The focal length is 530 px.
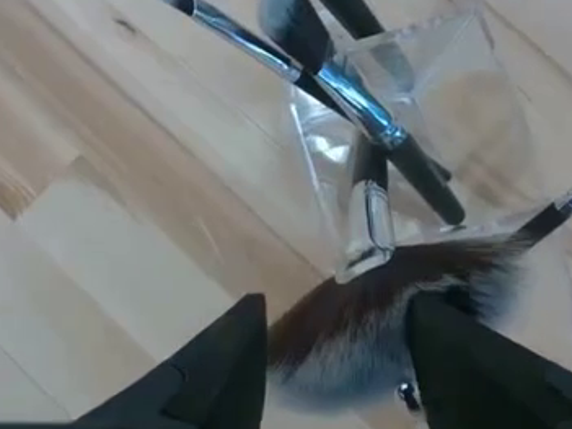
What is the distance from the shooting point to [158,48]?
0.812 ft

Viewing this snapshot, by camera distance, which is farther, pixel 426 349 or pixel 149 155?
pixel 149 155

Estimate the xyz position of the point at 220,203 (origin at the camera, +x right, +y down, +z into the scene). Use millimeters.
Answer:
(-29, -5, 239)

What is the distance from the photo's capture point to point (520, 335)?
0.233 meters

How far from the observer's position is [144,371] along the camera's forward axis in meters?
0.231

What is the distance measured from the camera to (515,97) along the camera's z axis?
24.4 cm

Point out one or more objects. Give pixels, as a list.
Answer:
- clear holder [419, 105]

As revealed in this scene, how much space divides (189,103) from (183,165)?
0.029 meters

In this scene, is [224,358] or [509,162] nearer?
[224,358]

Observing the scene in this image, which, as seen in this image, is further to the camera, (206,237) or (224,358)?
(206,237)

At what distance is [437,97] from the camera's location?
24.4cm

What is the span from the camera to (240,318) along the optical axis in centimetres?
9.2

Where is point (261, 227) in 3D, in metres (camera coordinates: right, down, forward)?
(-0.011, 0.006, 0.238)

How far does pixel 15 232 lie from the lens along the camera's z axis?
0.238 m

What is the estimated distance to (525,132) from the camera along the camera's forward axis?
24.2 centimetres

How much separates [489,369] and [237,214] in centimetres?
17.6

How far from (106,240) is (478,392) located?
0.643 ft
